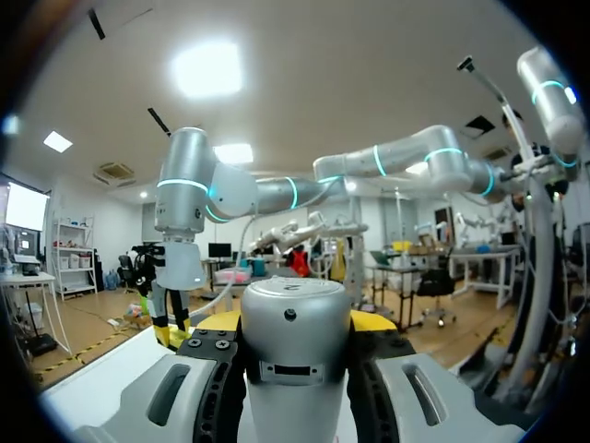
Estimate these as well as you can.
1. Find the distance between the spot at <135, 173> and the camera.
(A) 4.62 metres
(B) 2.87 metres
B
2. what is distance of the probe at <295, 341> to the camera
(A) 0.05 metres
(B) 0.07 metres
B
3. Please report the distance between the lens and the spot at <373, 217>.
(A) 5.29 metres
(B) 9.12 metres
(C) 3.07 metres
A
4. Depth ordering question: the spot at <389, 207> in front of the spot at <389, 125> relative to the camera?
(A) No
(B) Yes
A
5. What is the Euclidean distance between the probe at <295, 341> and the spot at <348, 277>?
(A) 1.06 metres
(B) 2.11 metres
B
